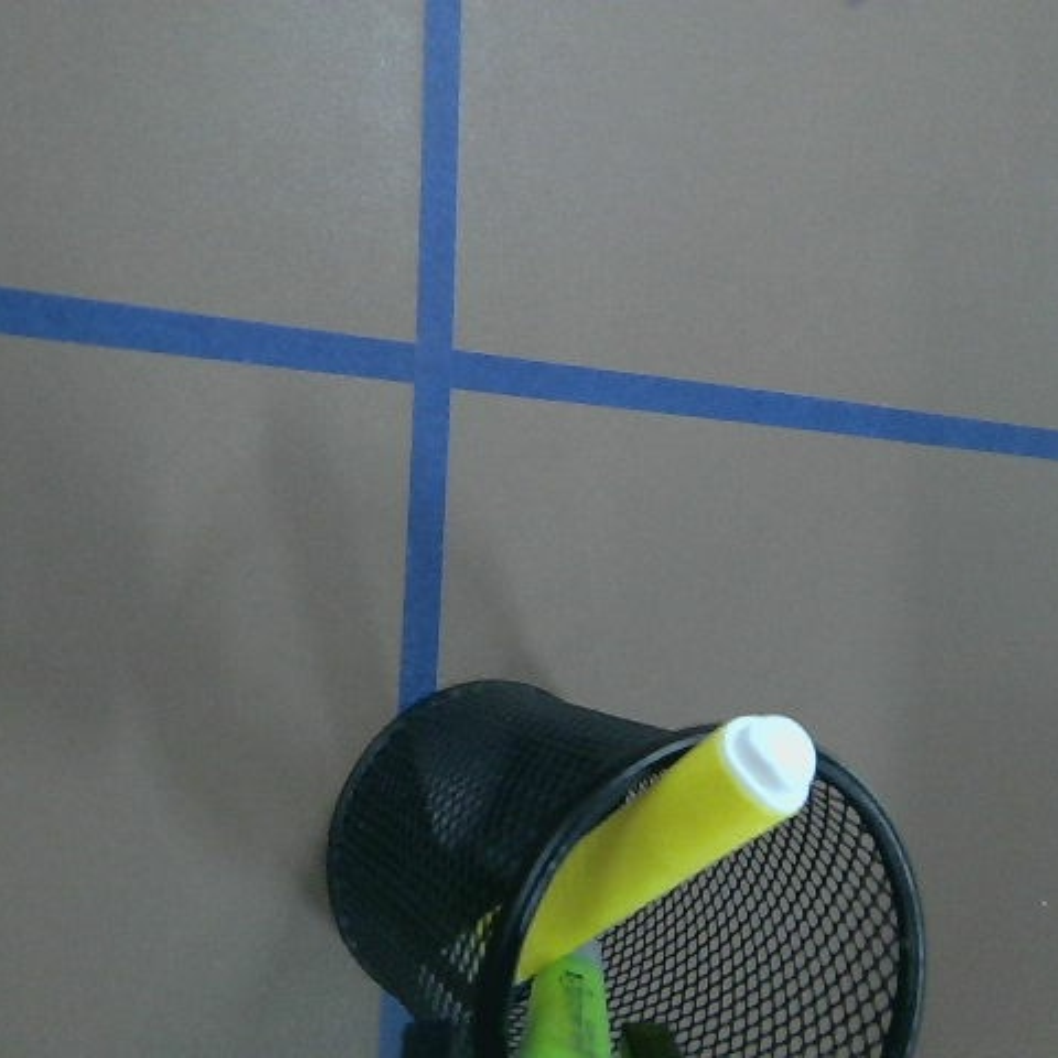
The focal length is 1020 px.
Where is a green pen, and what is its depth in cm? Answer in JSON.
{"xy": [569, 1023], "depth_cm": 17.7}
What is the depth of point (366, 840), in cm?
22.5
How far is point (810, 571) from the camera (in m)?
0.301
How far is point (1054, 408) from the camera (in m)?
0.344
